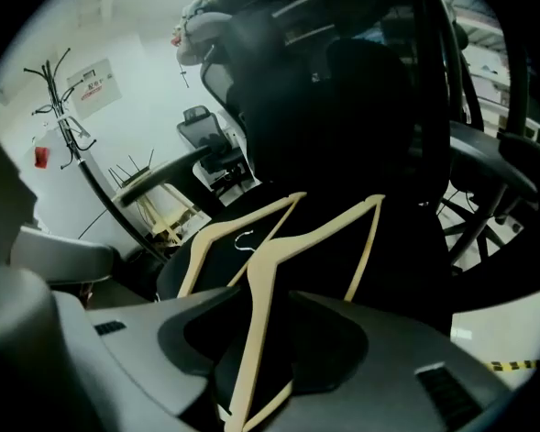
Which one is less deep in the scene, the spot at pixel (212,97) or the spot at pixel (192,110)? The spot at pixel (192,110)
Compared with the spot at pixel (236,238), is the spot at pixel (168,129) farther from the camera? Yes
distance camera the spot at pixel (138,212) 1080 millimetres
Between the spot at pixel (165,226) and the spot at pixel (230,147), which is further from where the shot was taken? The spot at pixel (230,147)
Distance, the spot at pixel (138,212) to the spot at pixel (168,129)? 927 millimetres
Measure the straight-line distance from the spot at pixel (192,110) to the spot at pixel (165,226). 1302 millimetres
